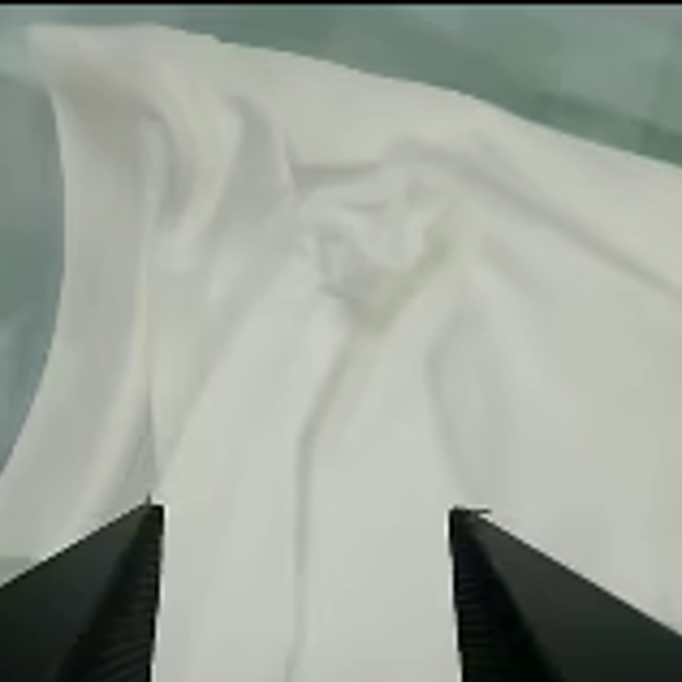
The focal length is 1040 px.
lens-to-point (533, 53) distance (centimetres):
30.5
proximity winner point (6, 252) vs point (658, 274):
point (6, 252)
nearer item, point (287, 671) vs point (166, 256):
point (166, 256)
